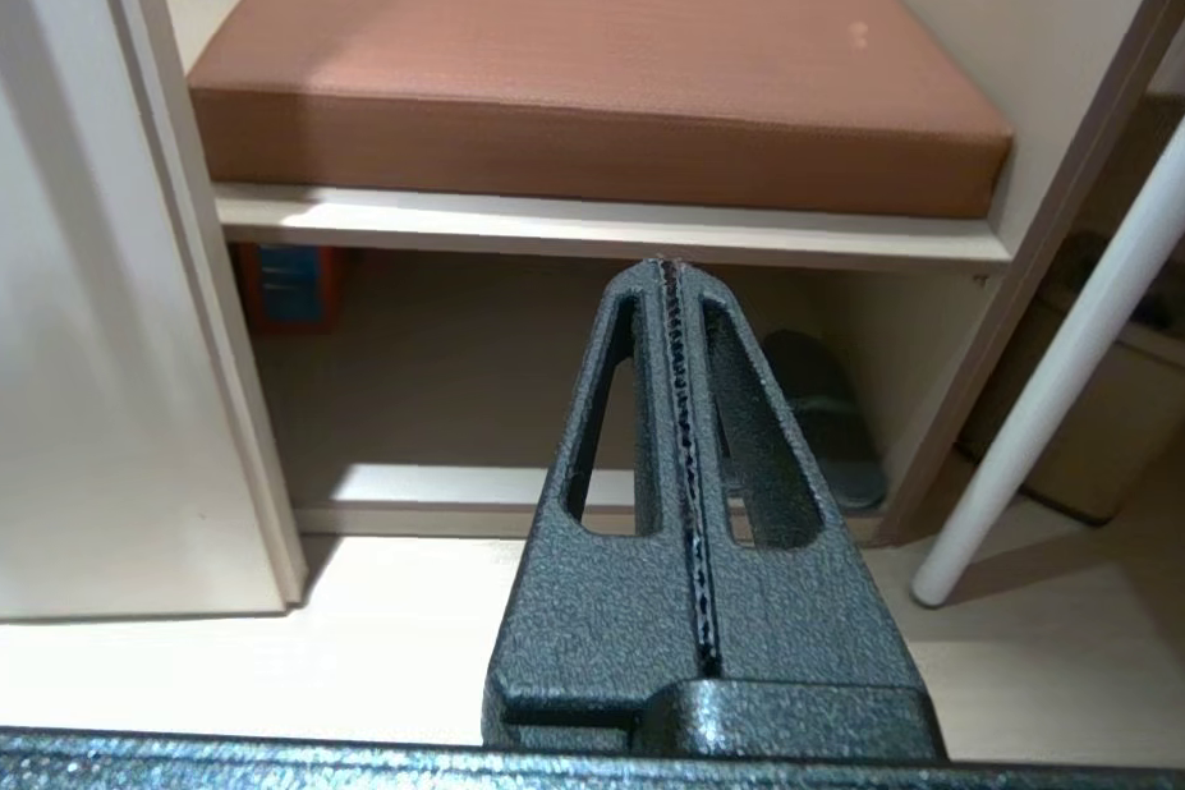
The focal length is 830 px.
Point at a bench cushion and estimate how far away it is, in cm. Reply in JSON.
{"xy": [436, 59], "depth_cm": 68.4}
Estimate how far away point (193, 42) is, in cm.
89.0
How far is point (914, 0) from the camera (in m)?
0.902
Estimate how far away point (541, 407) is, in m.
1.020
